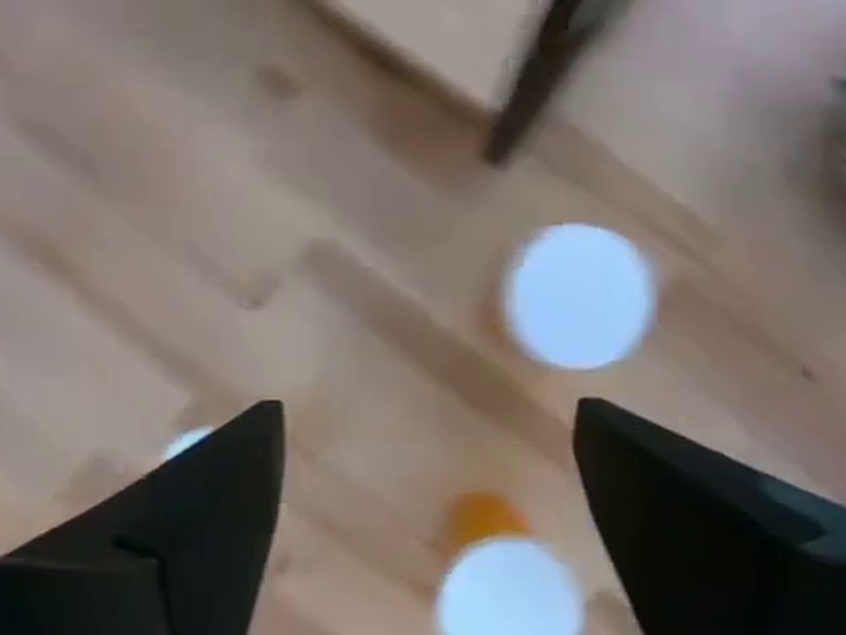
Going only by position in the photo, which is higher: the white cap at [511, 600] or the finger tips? The finger tips
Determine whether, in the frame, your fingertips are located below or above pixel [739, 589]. Above
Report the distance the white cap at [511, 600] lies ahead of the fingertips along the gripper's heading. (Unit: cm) 5 cm
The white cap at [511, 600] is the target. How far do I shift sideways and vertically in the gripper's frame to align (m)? Right 0.03 m, then down 0.09 m
